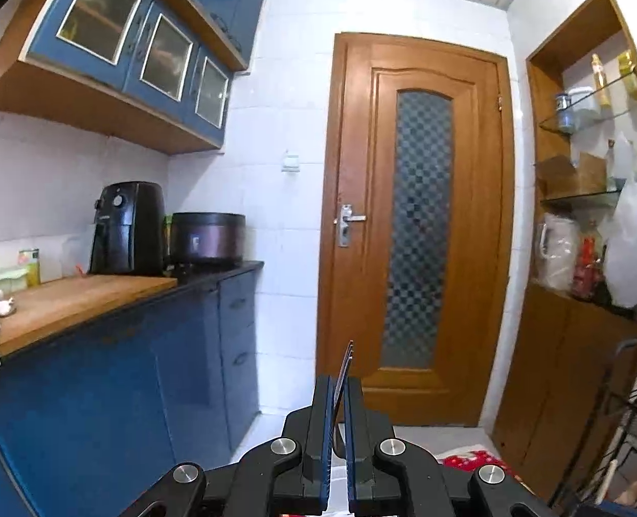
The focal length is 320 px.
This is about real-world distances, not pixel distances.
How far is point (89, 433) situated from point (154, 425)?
238 mm

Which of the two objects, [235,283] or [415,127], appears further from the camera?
[415,127]

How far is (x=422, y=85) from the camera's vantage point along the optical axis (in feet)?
4.125

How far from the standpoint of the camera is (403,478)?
0.192ft

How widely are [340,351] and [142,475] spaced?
1.012 m

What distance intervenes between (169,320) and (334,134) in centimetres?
101.6

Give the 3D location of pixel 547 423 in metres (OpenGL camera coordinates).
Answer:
(0.810, -0.559, -0.784)

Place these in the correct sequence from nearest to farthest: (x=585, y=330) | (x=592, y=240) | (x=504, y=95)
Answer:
(x=585, y=330) < (x=592, y=240) < (x=504, y=95)

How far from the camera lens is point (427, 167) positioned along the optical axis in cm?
129.4

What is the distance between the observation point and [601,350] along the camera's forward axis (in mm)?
612

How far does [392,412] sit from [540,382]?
0.738m

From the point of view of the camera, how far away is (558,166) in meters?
0.897

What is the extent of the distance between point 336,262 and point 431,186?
0.537 metres

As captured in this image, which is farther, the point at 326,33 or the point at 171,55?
the point at 326,33

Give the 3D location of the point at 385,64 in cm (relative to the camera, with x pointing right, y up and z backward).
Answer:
(28.9, 93.2, -126.7)

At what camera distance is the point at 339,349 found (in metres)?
1.387

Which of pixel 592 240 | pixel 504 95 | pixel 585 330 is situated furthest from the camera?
pixel 504 95

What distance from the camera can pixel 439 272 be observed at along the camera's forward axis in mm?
1322

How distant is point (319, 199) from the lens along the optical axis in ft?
4.504

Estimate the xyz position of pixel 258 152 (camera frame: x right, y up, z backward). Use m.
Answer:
(-0.276, 0.493, -1.389)

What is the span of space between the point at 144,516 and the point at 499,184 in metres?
1.537

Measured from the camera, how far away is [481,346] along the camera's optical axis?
4.284 ft

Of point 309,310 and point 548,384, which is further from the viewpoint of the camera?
point 309,310
